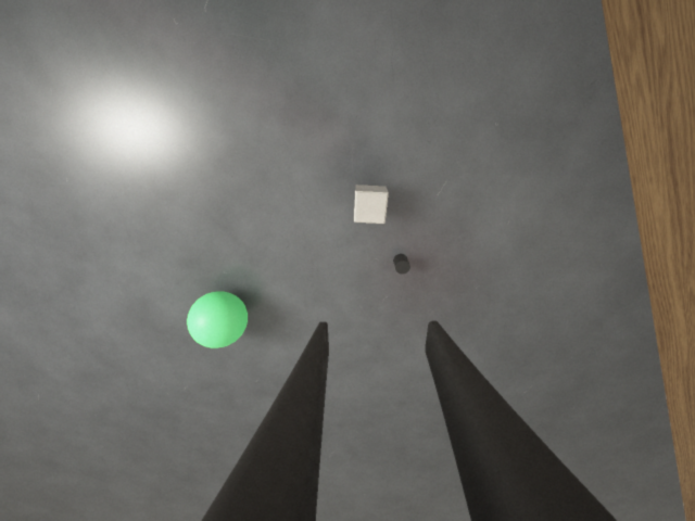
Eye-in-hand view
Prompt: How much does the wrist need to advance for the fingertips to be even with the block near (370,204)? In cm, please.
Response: 15.3 cm

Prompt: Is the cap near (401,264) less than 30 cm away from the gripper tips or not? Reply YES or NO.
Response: YES

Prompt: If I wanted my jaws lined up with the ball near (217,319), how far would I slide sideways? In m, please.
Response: left by 0.135 m

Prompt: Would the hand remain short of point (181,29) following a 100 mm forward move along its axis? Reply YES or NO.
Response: YES

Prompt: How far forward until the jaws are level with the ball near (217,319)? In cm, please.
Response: 12.9 cm

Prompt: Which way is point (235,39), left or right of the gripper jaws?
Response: left

